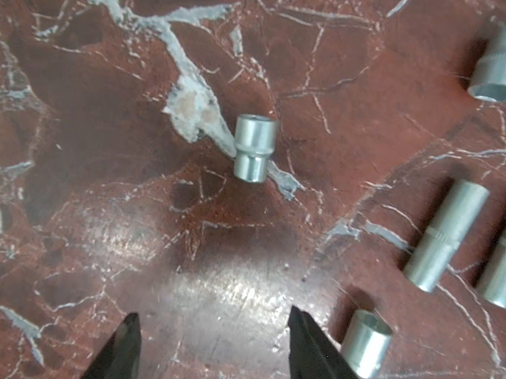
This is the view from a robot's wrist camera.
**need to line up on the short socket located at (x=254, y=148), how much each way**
I'd say 1.4 cm to the right and 4.0 cm up.

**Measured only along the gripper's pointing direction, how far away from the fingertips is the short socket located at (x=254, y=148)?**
About 3.9 cm, forward only.

